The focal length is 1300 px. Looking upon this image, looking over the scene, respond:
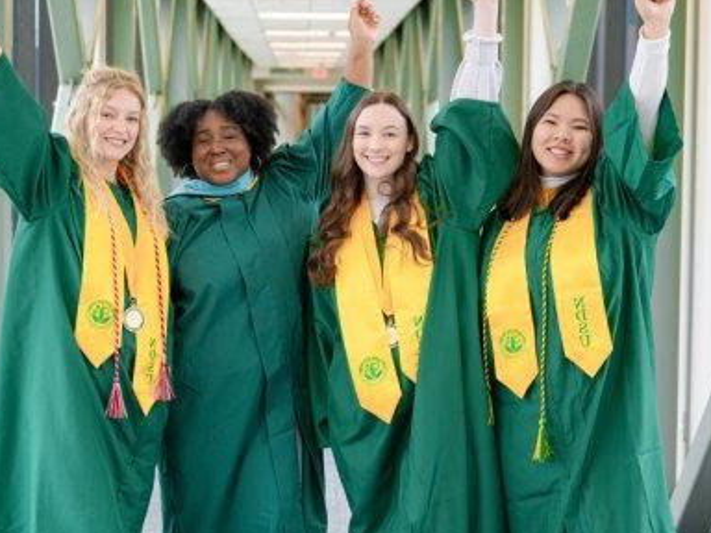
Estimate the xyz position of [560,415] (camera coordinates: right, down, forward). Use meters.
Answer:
(0.41, 0.30, 2.61)

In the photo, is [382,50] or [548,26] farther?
[382,50]

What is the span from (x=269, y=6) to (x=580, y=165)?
996cm

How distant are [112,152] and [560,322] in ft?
3.26

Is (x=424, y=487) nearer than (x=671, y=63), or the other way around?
(x=424, y=487)

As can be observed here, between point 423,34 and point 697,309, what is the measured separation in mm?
8767

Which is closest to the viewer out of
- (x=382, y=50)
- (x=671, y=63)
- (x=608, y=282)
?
(x=608, y=282)

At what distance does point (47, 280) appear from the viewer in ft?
8.64

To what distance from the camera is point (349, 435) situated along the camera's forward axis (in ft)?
9.08

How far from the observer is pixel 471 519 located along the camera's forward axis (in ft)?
8.86

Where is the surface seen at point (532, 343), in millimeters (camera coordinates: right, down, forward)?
(356, 155, 2629)

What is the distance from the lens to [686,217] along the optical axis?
4.78 m

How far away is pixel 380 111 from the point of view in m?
2.77

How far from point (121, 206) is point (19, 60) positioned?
313 cm

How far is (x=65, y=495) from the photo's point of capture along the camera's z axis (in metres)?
2.60

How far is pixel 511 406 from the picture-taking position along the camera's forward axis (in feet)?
8.75

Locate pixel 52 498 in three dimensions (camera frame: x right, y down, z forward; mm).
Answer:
(-609, 468, 2603)

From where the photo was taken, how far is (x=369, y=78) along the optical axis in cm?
311

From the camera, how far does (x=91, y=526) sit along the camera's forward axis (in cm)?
261

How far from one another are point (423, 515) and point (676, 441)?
95.7 inches

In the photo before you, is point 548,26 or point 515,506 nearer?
point 515,506

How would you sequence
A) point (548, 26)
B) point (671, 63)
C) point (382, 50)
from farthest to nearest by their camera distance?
point (382, 50)
point (548, 26)
point (671, 63)

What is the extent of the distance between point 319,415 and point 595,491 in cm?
63
